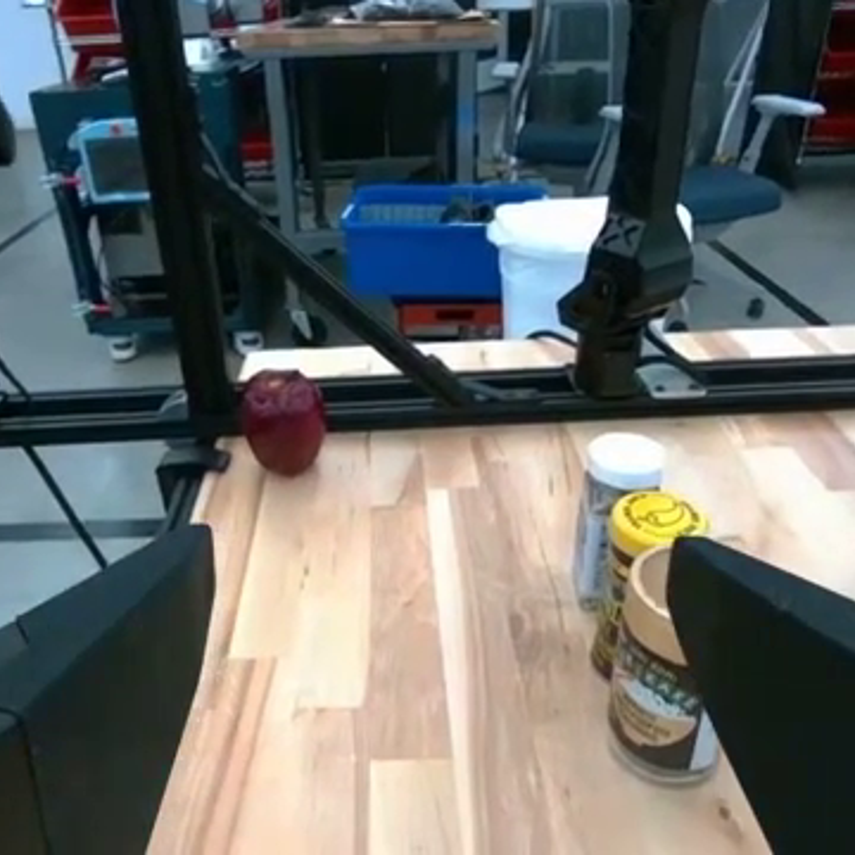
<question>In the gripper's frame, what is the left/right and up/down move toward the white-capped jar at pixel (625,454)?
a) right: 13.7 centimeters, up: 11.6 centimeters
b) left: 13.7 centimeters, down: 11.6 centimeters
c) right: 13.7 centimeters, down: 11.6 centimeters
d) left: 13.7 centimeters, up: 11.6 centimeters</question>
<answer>c</answer>
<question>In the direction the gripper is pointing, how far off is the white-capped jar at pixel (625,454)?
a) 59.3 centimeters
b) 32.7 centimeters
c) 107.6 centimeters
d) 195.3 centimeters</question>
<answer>b</answer>
